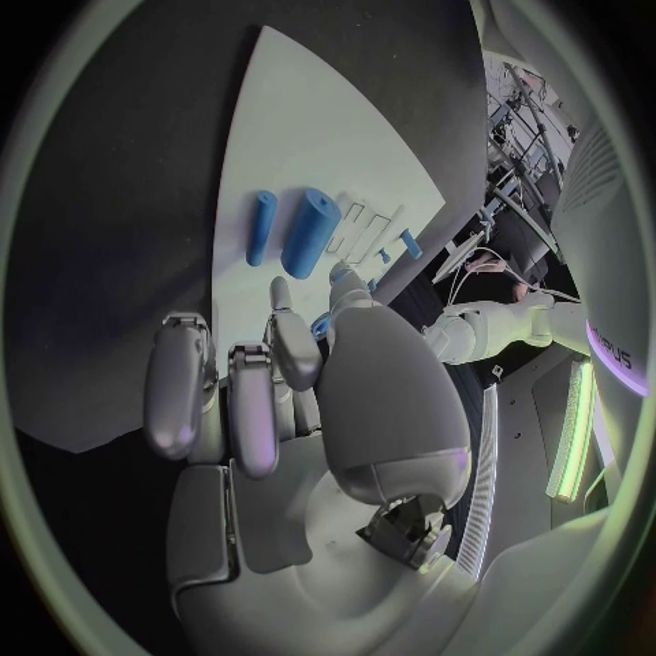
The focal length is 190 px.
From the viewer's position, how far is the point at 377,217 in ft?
0.60

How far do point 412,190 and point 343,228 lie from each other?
0.12 meters

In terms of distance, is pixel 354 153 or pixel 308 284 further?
pixel 308 284

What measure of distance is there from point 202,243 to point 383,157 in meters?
0.17

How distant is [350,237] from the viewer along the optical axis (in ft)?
0.64

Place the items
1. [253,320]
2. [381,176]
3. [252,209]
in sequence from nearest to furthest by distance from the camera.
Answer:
1. [252,209]
2. [381,176]
3. [253,320]

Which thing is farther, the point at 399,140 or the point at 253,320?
the point at 253,320

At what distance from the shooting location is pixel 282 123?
0.269 feet

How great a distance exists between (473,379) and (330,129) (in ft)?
10.60

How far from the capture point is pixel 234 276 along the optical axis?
0.16m

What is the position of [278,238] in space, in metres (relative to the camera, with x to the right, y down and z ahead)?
(-0.041, -0.065, 0.157)

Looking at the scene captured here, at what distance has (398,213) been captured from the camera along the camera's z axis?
0.23 metres

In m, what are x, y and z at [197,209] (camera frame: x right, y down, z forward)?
(-0.084, -0.063, 0.096)

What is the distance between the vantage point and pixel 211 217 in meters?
0.11

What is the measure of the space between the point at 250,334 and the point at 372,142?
0.815 ft

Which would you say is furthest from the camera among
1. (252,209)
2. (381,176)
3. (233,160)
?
(381,176)

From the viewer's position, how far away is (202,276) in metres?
0.14

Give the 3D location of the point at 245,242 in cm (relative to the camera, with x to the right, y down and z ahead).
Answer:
(-6.5, -5.6, 13.8)

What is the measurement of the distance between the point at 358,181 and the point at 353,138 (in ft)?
0.14

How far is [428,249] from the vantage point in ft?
1.63

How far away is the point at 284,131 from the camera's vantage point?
8.7cm

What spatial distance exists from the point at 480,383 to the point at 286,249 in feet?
11.52

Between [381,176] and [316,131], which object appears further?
[381,176]
